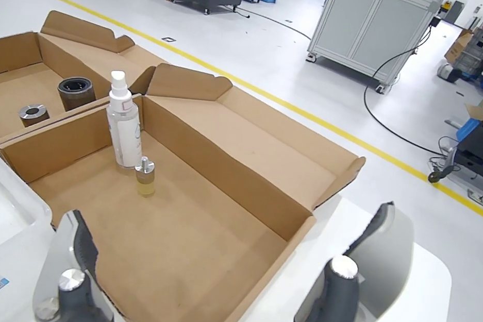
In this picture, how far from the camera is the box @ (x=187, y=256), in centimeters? 30.5 cm
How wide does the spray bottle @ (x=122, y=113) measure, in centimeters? 3.9 cm
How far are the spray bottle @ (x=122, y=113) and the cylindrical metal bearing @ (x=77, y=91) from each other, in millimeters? 124 mm
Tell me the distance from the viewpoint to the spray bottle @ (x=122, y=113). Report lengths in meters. 0.310 m
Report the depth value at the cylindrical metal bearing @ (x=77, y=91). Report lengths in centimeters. 37.0 cm
